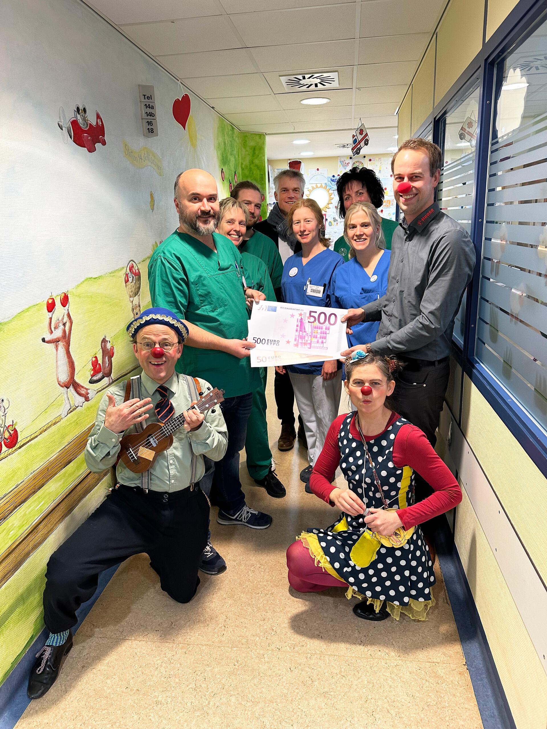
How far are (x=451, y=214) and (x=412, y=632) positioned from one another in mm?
2162

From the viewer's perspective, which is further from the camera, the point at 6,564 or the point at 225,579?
the point at 225,579

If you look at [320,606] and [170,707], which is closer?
[170,707]

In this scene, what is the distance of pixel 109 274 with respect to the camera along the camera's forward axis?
2.66 meters

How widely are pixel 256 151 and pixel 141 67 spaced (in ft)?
10.5

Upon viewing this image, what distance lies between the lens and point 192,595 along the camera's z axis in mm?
2184

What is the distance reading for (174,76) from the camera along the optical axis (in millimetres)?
3646

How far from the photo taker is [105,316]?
2.61 m

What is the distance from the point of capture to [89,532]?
1976 millimetres

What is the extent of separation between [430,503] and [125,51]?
9.35 ft

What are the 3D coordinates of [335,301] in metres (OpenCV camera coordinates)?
(0.33, -0.33, 2.65)

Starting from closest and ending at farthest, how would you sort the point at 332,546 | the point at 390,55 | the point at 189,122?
1. the point at 332,546
2. the point at 390,55
3. the point at 189,122

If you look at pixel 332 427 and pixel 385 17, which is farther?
pixel 385 17

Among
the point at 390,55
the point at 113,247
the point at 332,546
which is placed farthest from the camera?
the point at 390,55

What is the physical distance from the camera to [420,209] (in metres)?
2.03

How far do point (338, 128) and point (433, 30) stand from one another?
10.9 ft

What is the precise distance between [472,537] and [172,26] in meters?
2.93

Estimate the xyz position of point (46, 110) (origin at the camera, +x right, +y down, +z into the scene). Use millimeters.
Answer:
(-926, -1039, 2064)

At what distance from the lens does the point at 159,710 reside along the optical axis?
170 cm

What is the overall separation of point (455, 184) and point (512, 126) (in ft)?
3.50

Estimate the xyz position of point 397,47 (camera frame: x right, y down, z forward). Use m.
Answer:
(0.79, -2.01, 3.21)

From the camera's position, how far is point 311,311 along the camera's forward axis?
2438mm

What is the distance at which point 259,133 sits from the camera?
6.09m
